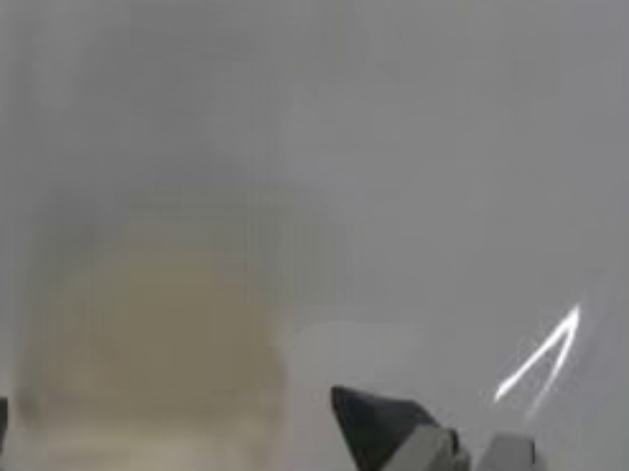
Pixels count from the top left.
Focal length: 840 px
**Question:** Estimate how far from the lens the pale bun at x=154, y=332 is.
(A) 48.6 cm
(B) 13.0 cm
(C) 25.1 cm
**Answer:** C

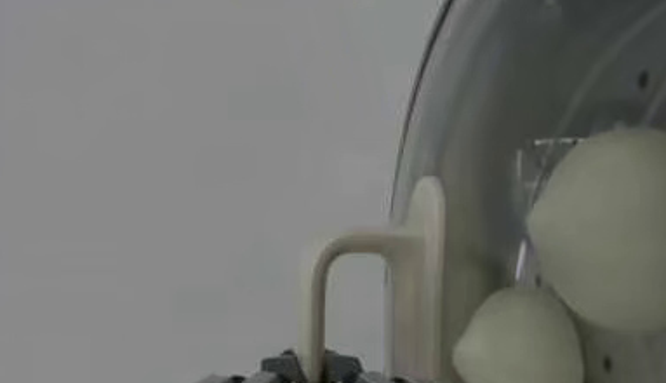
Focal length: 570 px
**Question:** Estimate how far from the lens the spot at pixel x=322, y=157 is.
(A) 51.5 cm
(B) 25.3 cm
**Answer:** A

